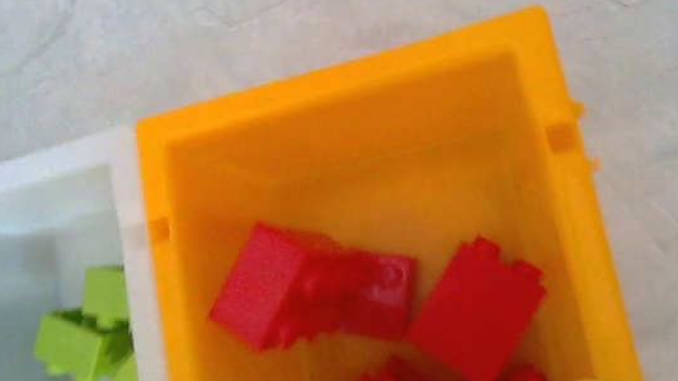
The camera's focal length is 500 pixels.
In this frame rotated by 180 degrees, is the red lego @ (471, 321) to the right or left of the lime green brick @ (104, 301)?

Left.

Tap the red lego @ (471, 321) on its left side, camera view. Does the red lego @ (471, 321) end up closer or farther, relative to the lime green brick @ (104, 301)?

Farther.

